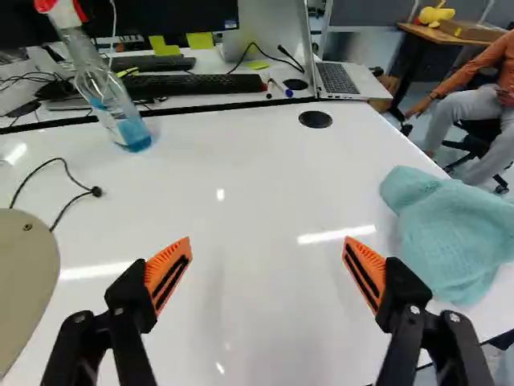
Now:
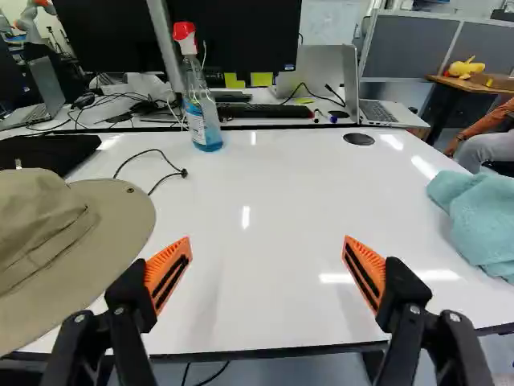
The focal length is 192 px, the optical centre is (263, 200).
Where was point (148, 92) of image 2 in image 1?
[53, 69]
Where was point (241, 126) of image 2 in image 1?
[176, 109]
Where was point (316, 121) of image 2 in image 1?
[269, 97]
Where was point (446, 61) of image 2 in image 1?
[417, 6]
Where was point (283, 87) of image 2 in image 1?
[231, 48]
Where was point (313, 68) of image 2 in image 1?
[264, 23]
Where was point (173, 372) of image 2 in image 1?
hidden
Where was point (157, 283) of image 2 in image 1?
on the gripper
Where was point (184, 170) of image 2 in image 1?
[95, 189]
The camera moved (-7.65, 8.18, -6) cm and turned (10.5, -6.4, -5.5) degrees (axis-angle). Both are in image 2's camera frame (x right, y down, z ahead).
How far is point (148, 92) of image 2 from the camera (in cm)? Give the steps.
Match in image 1: (53, 69)
Lens distortion: too large to triangulate
Depth by eye ≈ 66.9 cm
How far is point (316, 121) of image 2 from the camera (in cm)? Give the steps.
Match in image 1: (269, 97)
Lens distortion: small
Without the rotation = (269, 97) rotated by (-10.5, 6.4, 5.5) degrees = (297, 140)
Parallax in x = 297 − 316 = -19 px
Pixels from centre = 297 − 263 = 34 px
Depth = (focal length × move right − pixels from centre × move ahead) ÷ parallax = (192 × (-7.65) − 34 × (-6)) ÷ (-19) = (-1468.8 − (-204)) ÷ (-19) = -1264.8 ÷ (-19) = 66.6 cm
